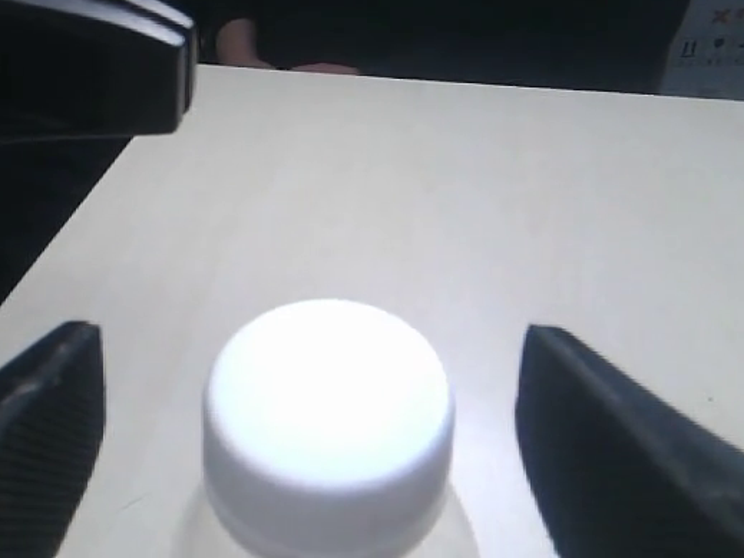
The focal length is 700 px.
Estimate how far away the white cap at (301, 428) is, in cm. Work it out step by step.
Real size: about 3.6 cm
Endpoints: (204, 428), (452, 428)
Size in the image = 452 - 204 = 248 px
Depth = focal length * real size / size in the image = 700 * 3.6 / 248 = 10.2 cm
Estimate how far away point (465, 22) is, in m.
0.744
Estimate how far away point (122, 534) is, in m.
0.258
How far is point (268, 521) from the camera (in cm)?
9.7
